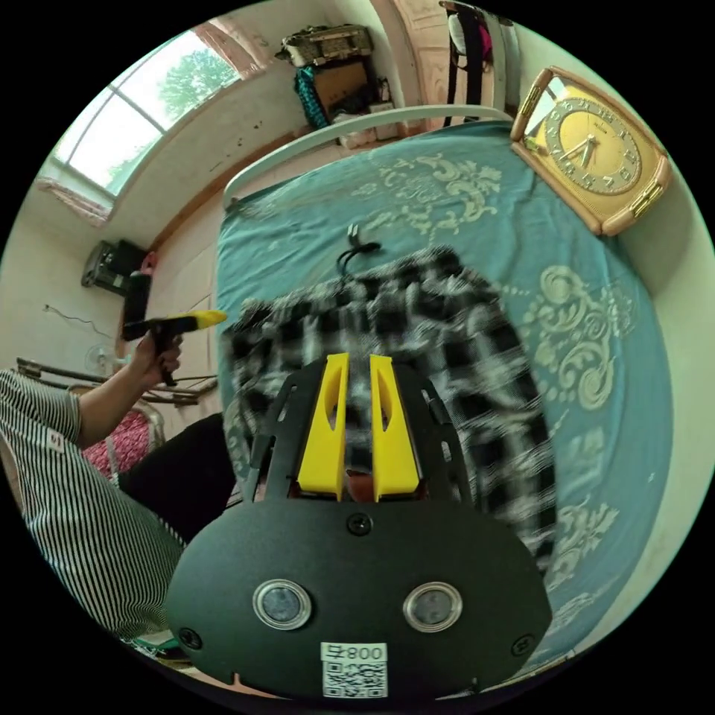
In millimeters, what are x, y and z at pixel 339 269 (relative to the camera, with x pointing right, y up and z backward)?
(-32, 153, -307)

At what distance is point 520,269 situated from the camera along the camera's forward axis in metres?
0.235

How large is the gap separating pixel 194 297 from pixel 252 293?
1521 mm

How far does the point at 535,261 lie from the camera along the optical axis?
22.9 cm

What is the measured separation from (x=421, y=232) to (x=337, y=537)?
36.4cm

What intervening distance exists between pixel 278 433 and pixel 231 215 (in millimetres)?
616

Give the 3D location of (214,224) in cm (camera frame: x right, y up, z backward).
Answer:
(-137.5, 134.4, -142.0)

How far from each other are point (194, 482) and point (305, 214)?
533 millimetres

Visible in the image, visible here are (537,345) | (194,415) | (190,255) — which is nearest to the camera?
(537,345)

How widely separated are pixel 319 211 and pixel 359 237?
0.402 feet

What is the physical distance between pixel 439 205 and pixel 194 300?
5.822ft

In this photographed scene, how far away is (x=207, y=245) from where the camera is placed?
4.526 feet

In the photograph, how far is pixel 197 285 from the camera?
1308 mm

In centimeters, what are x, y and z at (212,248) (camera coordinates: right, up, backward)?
(-124.6, 99.8, -133.9)

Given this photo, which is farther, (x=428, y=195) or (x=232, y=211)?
(x=232, y=211)

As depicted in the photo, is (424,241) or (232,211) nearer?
(424,241)

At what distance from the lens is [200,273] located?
4.345ft

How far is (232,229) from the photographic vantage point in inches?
15.59

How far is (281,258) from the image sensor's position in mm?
342

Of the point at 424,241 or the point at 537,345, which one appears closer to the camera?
the point at 537,345

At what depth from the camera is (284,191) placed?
38.1 centimetres

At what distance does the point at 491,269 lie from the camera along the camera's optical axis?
24.7 cm

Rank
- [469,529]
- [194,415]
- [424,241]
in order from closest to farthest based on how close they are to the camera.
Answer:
[469,529] → [424,241] → [194,415]
